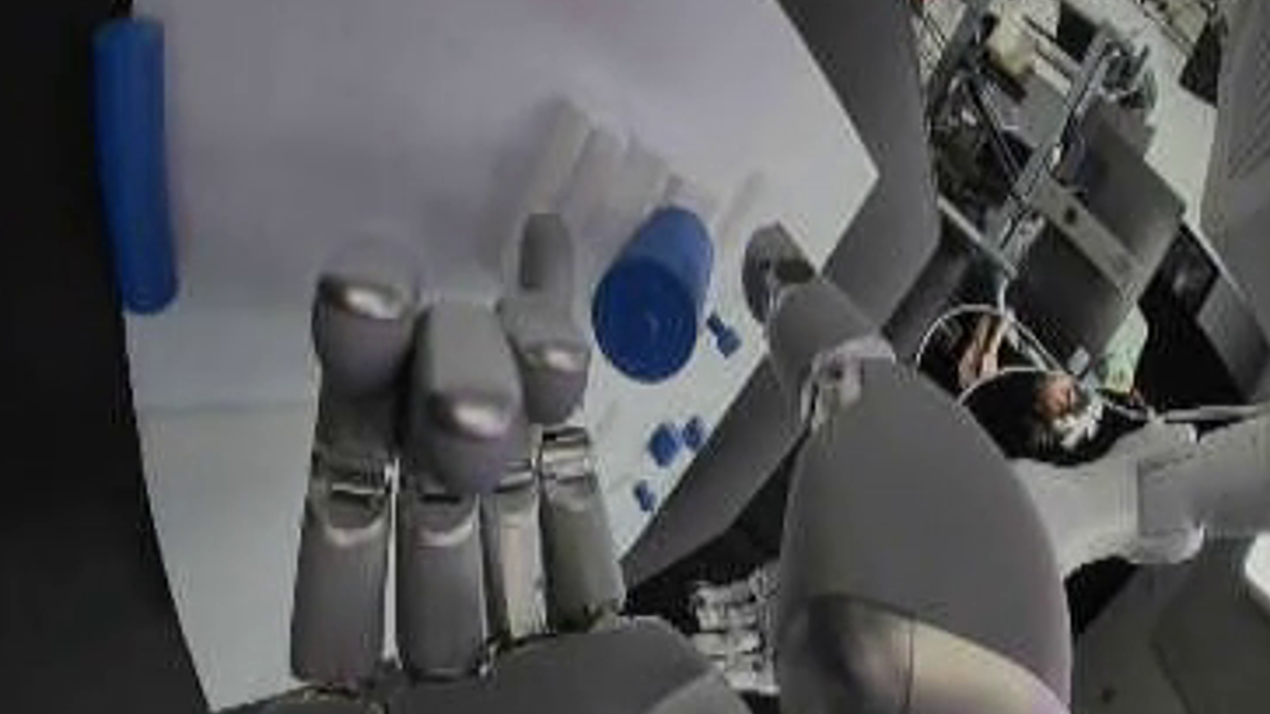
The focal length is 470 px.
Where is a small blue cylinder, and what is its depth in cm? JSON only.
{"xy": [648, 288], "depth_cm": 13.7}
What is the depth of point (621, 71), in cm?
14.1
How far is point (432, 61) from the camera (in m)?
0.105
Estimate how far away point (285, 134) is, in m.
0.091
